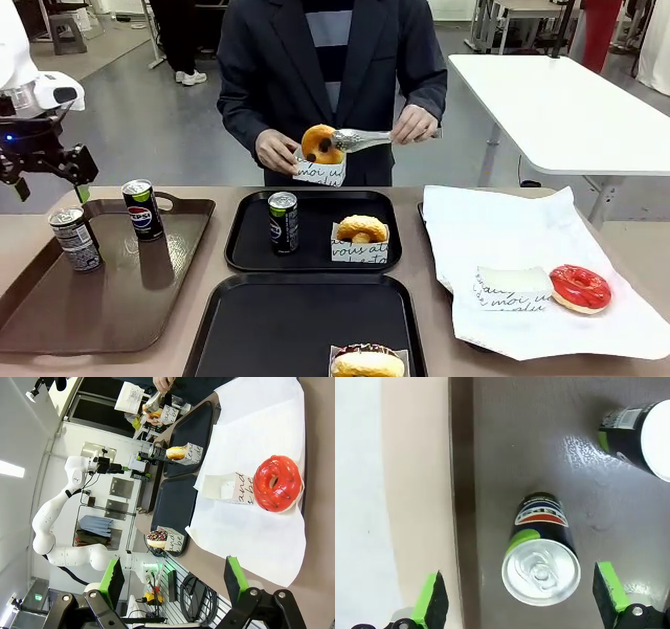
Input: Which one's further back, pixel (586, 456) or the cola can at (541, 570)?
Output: pixel (586, 456)
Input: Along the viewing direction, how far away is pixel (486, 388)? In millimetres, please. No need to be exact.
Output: 255
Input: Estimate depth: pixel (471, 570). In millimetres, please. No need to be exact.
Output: 308
